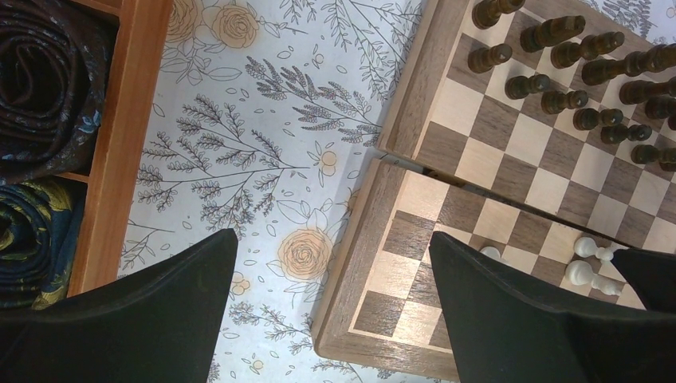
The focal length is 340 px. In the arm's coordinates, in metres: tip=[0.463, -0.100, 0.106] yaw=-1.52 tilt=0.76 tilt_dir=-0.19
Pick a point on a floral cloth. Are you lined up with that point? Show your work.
Floral cloth: at (57, 44)
Where the gripper would land if lowered vertically: (306, 201)
Offset right in the image ≈ -0.127 m
Offset up in the image ≈ 0.090 m
Image right, in the arm's axes = (cos(yaw), sin(yaw)) = (cos(-1.52), sin(-1.52)) = (0.051, -0.999)
Image up, in the arm's axes = (-sin(yaw), cos(yaw)) = (0.999, 0.051)
Move = offset right × image right + offset up × image up = -0.127 × (0.051, -0.999) + 0.090 × (0.999, 0.051) = (0.083, 0.131) m
Target = tip + move = (0.463, -0.100) + (0.083, 0.131) = (0.546, 0.031) m
Distance to move = √(0.083² + 0.131²) = 0.155 m
Lined up (within 0.02 m)? 0.155 ≥ 0.02, so no
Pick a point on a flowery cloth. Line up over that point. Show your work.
Flowery cloth: at (280, 72)
Where the gripper would land if lowered vertically: (306, 201)
Offset right in the image ≈ -0.017 m
Offset up in the image ≈ 0.089 m
Image right, in the arm's axes = (cos(yaw), sin(yaw)) = (cos(-1.52), sin(-1.52)) = (0.051, -0.999)
Image up, in the arm's axes = (-sin(yaw), cos(yaw)) = (0.999, 0.051)
Move = offset right × image right + offset up × image up = -0.017 × (0.051, -0.999) + 0.089 × (0.999, 0.051) = (0.088, 0.022) m
Target = tip + move = (0.463, -0.100) + (0.088, 0.022) = (0.551, -0.078) m
Distance to move = √(0.088² + 0.022²) = 0.091 m
Lined up to begin with (within 0.02 m)? 0.091 ≥ 0.02, so no
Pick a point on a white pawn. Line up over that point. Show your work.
White pawn: at (585, 247)
Where the gripper would land if lowered vertically: (306, 201)
Offset right in the image ≈ 0.209 m
Offset up in the image ≈ -0.038 m
Image right, in the arm's axes = (cos(yaw), sin(yaw)) = (cos(-1.52), sin(-1.52)) = (0.051, -0.999)
Image up, in the arm's axes = (-sin(yaw), cos(yaw)) = (0.999, 0.051)
Move = offset right × image right + offset up × image up = 0.209 × (0.051, -0.999) + (-0.038) × (0.999, 0.051) = (-0.027, -0.211) m
Target = tip + move = (0.463, -0.100) + (-0.027, -0.211) = (0.436, -0.311) m
Distance to move = √((-0.027)² + (-0.211)²) = 0.213 m
Lined up to begin with (within 0.02 m)? 0.213 ≥ 0.02, so no
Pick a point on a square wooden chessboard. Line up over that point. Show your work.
Square wooden chessboard: at (485, 137)
Where the gripper would land if lowered vertically: (306, 201)
Offset right in the image ≈ 0.120 m
Offset up in the image ≈ 0.046 m
Image right, in the arm's axes = (cos(yaw), sin(yaw)) = (cos(-1.52), sin(-1.52)) = (0.051, -0.999)
Image up, in the arm's axes = (-sin(yaw), cos(yaw)) = (0.999, 0.051)
Move = offset right × image right + offset up × image up = 0.120 × (0.051, -0.999) + 0.046 × (0.999, 0.051) = (0.052, -0.118) m
Target = tip + move = (0.463, -0.100) + (0.052, -0.118) = (0.515, -0.218) m
Distance to move = √(0.052² + (-0.118)²) = 0.129 m
Lined up to begin with (within 0.02 m)? 0.129 ≥ 0.02, so no
